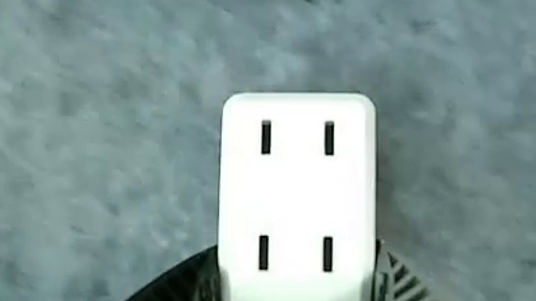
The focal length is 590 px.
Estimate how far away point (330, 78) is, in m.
0.13
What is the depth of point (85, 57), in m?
0.13
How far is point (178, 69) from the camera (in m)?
0.13
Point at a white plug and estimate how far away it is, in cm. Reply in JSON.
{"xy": [297, 151], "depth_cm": 11.8}
